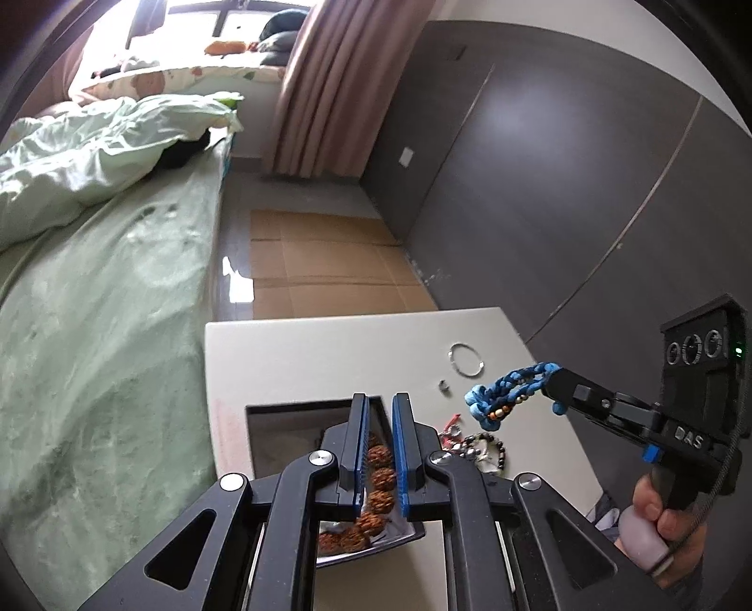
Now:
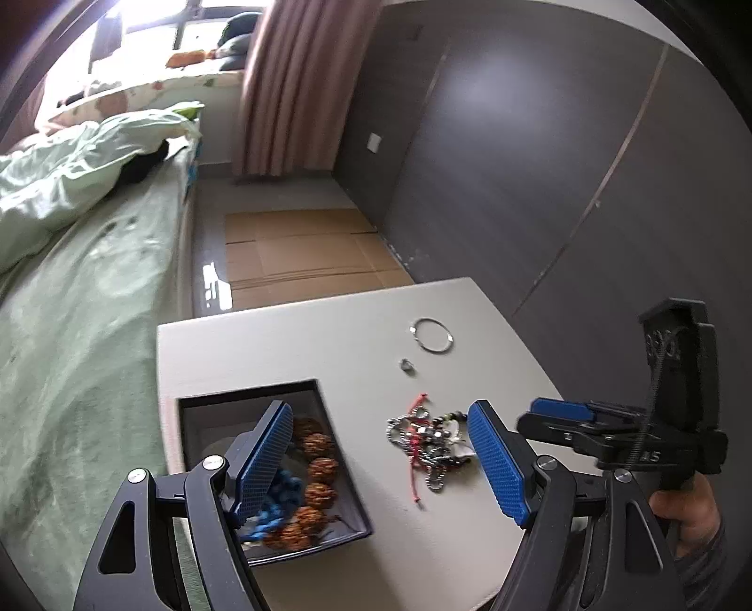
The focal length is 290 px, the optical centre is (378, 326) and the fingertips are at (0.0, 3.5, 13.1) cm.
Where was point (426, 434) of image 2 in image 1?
[460, 451]
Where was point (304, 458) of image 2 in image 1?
[368, 467]
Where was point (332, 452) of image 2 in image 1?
[391, 463]
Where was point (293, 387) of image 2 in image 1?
[342, 404]
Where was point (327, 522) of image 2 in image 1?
[384, 526]
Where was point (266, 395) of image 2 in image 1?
[318, 408]
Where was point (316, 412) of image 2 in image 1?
[377, 426]
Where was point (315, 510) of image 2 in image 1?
[376, 515]
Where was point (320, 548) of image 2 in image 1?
[375, 549]
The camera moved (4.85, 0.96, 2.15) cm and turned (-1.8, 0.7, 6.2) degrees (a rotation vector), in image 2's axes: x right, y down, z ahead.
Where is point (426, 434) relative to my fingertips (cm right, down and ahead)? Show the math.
In image 1: (460, 451)
Lens distortion: too large to triangulate
Depth by eye ~ 24.8 cm
Right of the camera ~ 4.3 cm
Down from the camera ~ 9.8 cm
From the fingertips = (right, down, depth) - fingertips = (4.3, 9.8, 24.8) - (0.0, 3.5, 13.1) = (4.3, 6.3, 11.7) cm
Would the fingertips close on that exact spot? no
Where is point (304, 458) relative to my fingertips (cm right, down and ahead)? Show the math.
In image 1: (368, 467)
Lens distortion: too large to triangulate
Depth by eye ~ 17.9 cm
Right of the camera ~ -5.0 cm
Down from the camera ~ 8.9 cm
From the fingertips = (right, down, depth) - fingertips = (-5.0, 8.9, 17.9) - (0.0, 3.5, 13.1) = (-5.0, 5.4, 4.8) cm
Would the fingertips close on that exact spot? no
